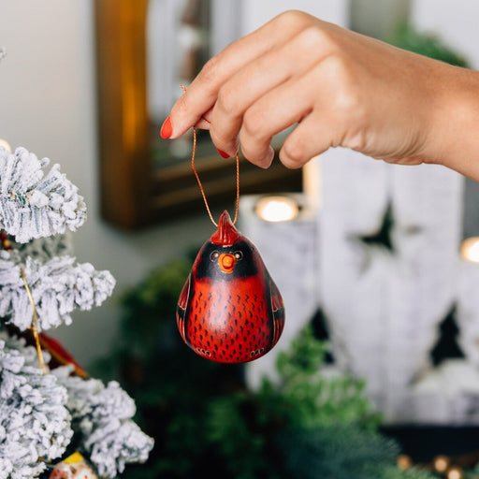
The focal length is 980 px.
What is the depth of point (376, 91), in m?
0.442
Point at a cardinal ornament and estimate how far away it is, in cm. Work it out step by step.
Location: (230, 299)
Opposite edges: (224, 211), (234, 361)
Size in the image = √((234 - 224)² + (361 - 211)²) = 150 px
Actual size ≈ 7.6 cm
Depth = focal length · actual size / size in the image = 980 · 7.6 / 150 = 49.7 cm
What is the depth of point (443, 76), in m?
0.475
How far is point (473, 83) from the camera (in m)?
0.483
